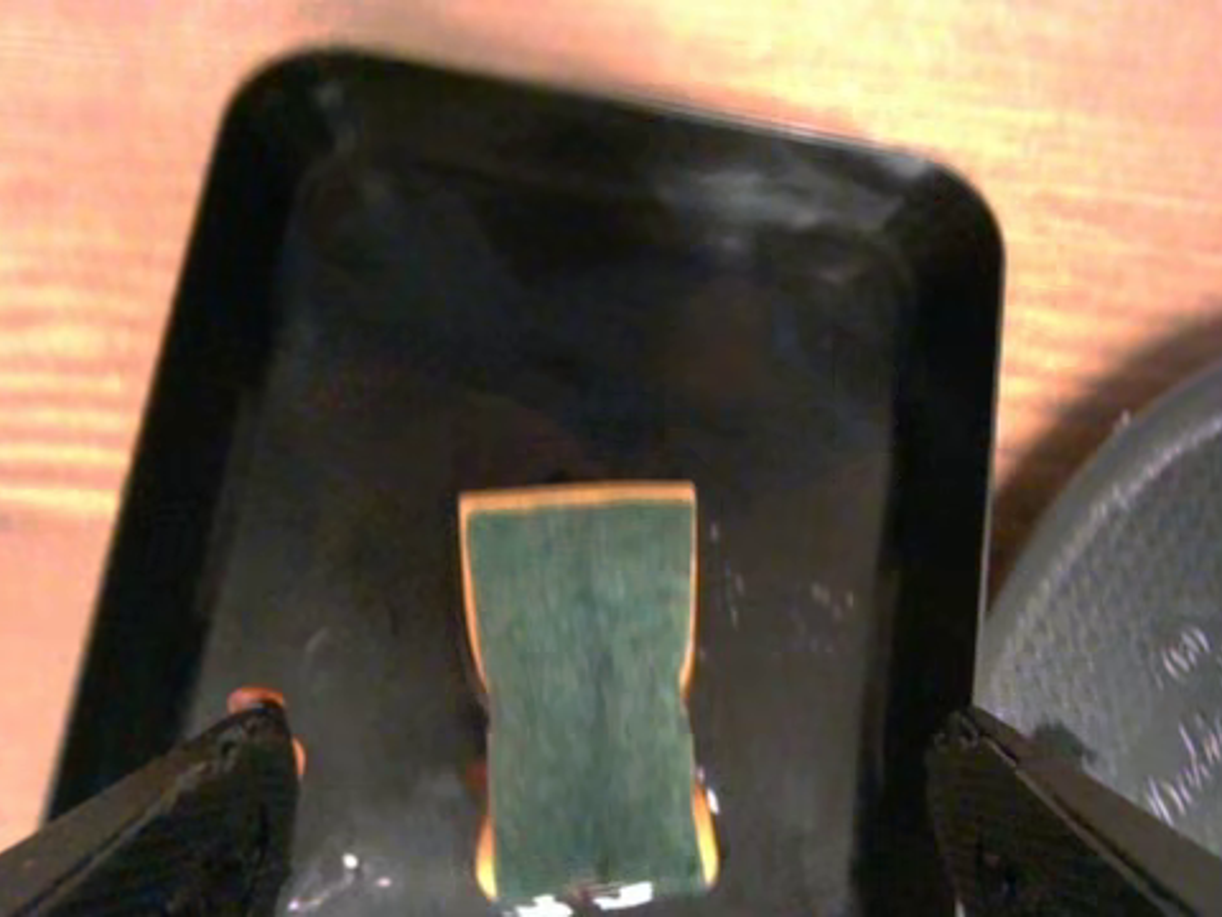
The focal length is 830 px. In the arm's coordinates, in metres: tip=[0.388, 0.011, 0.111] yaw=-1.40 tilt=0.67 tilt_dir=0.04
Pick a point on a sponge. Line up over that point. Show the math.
Sponge: at (586, 673)
Where the gripper would land: (566, 694)
Offset right in the image: about 0.004 m
Offset up in the image: about 0.004 m
Image right, in the arm's axes = (cos(yaw), sin(yaw)) = (cos(-1.40), sin(-1.40)) = (0.170, -0.985)
Image up, in the arm's axes = (-sin(yaw), cos(yaw)) = (0.985, 0.170)
Move = offset right * image right + offset up * image up = 0.004 * (0.170, -0.985) + 0.004 * (0.985, 0.170) = (0.005, -0.003) m
Target = tip + move = (0.388, 0.011) + (0.005, -0.003) = (0.393, 0.008) m
Distance to move = sqrt(0.005^2 + (-0.003)^2) = 0.006 m
Lined up before moving (within 0.02 m)? 0.006 < 0.02, so yes
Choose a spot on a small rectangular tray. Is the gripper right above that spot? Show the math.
Small rectangular tray: at (306, 383)
Where the gripper would land: (566, 694)
Offset right in the image: about -0.070 m
Offset up in the image: about 0.077 m
Image right, in the arm's axes = (cos(yaw), sin(yaw)) = (cos(-1.40), sin(-1.40)) = (0.170, -0.985)
Image up, in the arm's axes = (-sin(yaw), cos(yaw)) = (0.985, 0.170)
Move = offset right * image right + offset up * image up = -0.070 * (0.170, -0.985) + 0.077 * (0.985, 0.170) = (0.064, 0.082) m
Target = tip + move = (0.388, 0.011) + (0.064, 0.082) = (0.452, 0.093) m
Distance to move = sqrt(0.064^2 + 0.082^2) = 0.104 m
Lined up (within 0.02 m)? 0.104 >= 0.02, so no
